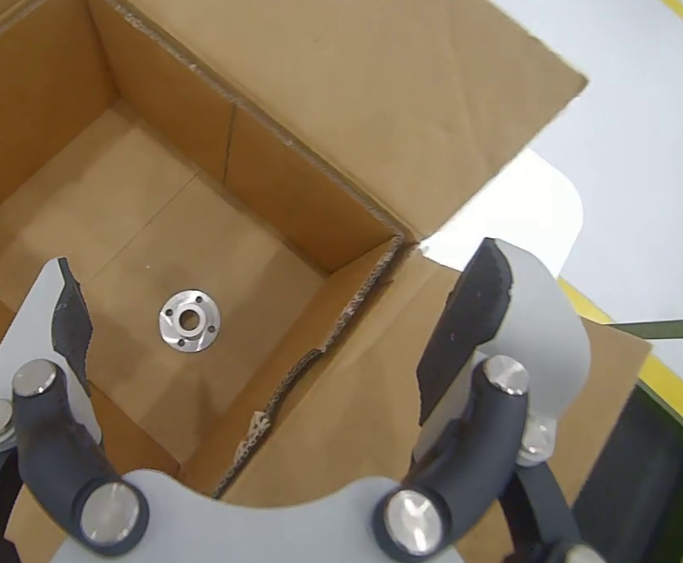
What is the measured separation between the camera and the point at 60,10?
0.747 ft

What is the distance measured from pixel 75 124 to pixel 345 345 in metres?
0.324

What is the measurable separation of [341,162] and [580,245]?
4.228 ft

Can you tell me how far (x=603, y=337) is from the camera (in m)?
0.208

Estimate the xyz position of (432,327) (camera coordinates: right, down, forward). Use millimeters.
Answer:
(50, 26, 243)

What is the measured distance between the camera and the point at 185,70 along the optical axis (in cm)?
25.0

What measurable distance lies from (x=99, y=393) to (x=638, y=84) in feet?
6.333

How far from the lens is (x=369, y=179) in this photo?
0.254 m

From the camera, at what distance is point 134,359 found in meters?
0.341

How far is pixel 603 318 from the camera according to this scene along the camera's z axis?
1.307 meters

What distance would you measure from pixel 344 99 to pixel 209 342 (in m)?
0.242

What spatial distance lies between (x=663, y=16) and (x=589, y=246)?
1.139 meters

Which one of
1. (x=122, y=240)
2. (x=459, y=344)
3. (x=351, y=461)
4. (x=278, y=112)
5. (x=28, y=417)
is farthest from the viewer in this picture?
(x=122, y=240)

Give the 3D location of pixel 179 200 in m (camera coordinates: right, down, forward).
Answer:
(-0.163, -0.078, 0.373)

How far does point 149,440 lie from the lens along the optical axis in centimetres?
33.2

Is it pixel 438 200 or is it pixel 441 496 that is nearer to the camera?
pixel 441 496

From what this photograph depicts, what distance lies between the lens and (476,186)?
9.75 inches

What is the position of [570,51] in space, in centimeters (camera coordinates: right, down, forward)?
(80.4, -80.2, 142.9)

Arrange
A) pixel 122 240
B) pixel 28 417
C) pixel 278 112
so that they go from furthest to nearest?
1. pixel 122 240
2. pixel 278 112
3. pixel 28 417

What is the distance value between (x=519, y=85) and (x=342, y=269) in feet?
0.649

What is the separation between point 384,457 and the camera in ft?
0.686

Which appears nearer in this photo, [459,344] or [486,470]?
[486,470]

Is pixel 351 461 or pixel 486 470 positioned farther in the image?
pixel 351 461
